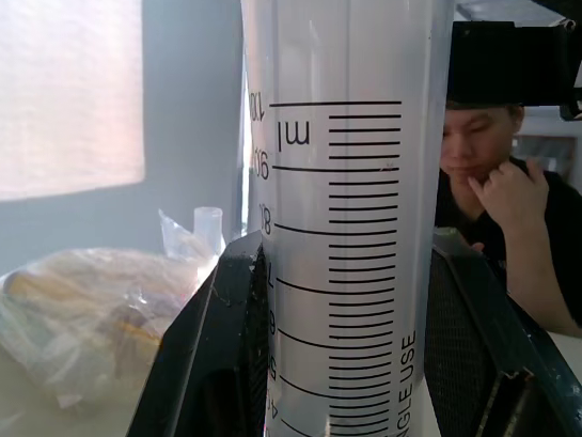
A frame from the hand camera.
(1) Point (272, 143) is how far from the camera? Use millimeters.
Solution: 74 millimeters
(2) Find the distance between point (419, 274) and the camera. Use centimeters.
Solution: 7.8 centimeters
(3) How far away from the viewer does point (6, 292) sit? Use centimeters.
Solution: 51.8 centimeters
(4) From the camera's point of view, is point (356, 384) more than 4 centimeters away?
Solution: yes
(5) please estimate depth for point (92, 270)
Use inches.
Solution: 21.4 inches
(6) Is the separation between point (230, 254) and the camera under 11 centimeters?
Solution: yes
